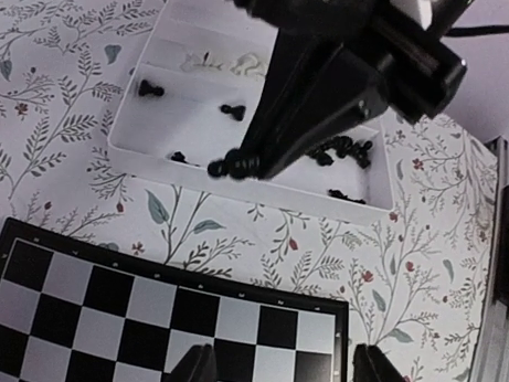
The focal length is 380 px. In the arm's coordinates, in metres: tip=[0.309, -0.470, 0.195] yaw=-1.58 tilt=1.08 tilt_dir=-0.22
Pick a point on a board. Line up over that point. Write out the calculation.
Board: pixel (82, 326)
Spot straight below the gripper: (189, 378)
Error right in the image ~ -0.079 m
Error up in the image ~ 0.024 m
Image right, in the arm's axes = (cos(yaw), sin(yaw)) = (cos(-1.58), sin(-1.58)) = (-0.009, -1.000)
Image up, in the arm's axes = (-sin(yaw), cos(yaw)) = (1.000, -0.009)
Move = error right * image right + error up * image up = -0.079 * (-0.009, -1.000) + 0.024 * (1.000, -0.009) = (0.025, 0.079) m
Target = tip + move = (0.309, -0.470) + (0.025, 0.079) = (0.334, -0.391) m
Length of the move = sqrt(0.025**2 + 0.079**2) = 0.083 m
Lined up already (within 0.02 m)? 0.083 >= 0.02, so no
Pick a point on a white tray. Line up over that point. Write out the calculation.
White tray: pixel (207, 52)
Spot straight below the gripper: (189, 378)
Error right in the image ~ -0.026 m (as if seen from straight overhead; perspective puts the point's pixel right of the landing spot)
Error up in the image ~ 0.320 m
Image right, in the arm's axes = (cos(yaw), sin(yaw)) = (cos(-1.58), sin(-1.58)) = (-0.009, -1.000)
Image up, in the arm's axes = (-sin(yaw), cos(yaw)) = (1.000, -0.009)
Move = error right * image right + error up * image up = -0.026 * (-0.009, -1.000) + 0.320 * (1.000, -0.009) = (0.320, 0.023) m
Target = tip + move = (0.309, -0.470) + (0.320, 0.023) = (0.629, -0.447) m
Length of the move = sqrt(0.320**2 + 0.023**2) = 0.321 m
Lined up already (within 0.02 m)? 0.321 >= 0.02, so no
